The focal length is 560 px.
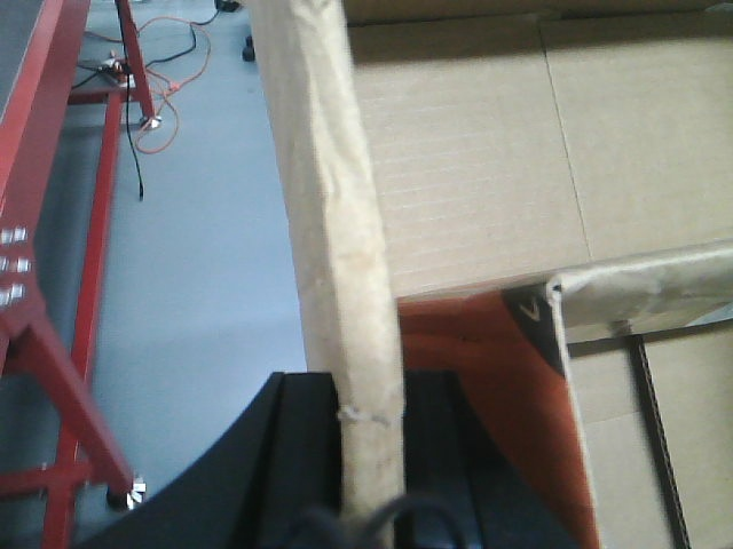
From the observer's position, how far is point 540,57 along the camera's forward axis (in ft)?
1.047

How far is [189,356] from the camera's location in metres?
1.144

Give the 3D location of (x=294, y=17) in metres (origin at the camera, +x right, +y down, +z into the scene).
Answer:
(-0.012, -0.046, 0.112)

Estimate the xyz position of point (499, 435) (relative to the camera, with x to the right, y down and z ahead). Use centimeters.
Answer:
(4.2, 5.4, 16.6)

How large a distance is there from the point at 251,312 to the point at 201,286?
0.121 meters

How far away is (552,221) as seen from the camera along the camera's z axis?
308mm

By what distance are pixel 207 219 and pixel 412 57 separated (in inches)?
42.04

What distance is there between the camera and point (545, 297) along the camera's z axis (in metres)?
0.140

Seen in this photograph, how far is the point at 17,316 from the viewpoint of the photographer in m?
0.723

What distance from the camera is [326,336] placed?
105 mm

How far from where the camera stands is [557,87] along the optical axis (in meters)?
0.319

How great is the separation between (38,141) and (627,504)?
0.829m

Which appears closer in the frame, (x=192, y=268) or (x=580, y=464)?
(x=580, y=464)

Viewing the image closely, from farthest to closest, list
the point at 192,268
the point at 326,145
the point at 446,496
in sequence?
the point at 192,268 > the point at 326,145 > the point at 446,496

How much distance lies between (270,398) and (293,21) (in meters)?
0.073

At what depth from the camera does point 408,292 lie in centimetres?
28.1

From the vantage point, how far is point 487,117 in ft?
0.994

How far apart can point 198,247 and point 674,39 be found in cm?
106.4

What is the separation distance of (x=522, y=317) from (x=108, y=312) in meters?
1.192

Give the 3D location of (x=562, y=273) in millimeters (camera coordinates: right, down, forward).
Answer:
(54, 6, 147)

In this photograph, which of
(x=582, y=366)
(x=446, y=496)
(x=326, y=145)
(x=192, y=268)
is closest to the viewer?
(x=446, y=496)

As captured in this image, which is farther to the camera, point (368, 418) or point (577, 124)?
point (577, 124)

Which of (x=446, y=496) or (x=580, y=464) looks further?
(x=580, y=464)
